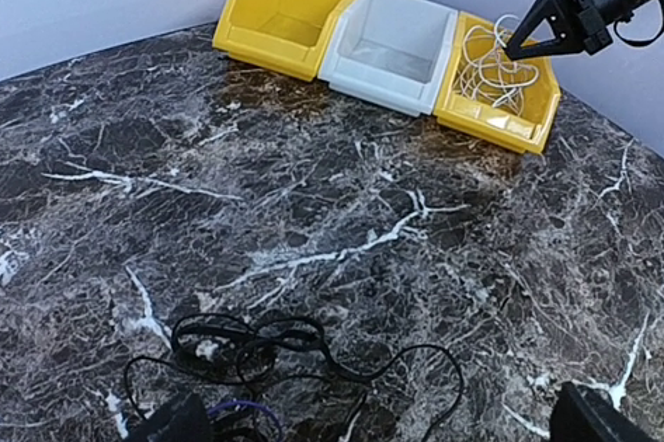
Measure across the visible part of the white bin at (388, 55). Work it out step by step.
Actual size ≈ 11.6 cm
Edge pixels: (336, 30), (445, 67)
Size in the image = √((445 − 336)² + (67 − 30)²) = 115 px
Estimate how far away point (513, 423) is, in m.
0.272
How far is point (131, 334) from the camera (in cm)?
25.9
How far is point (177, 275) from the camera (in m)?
0.300
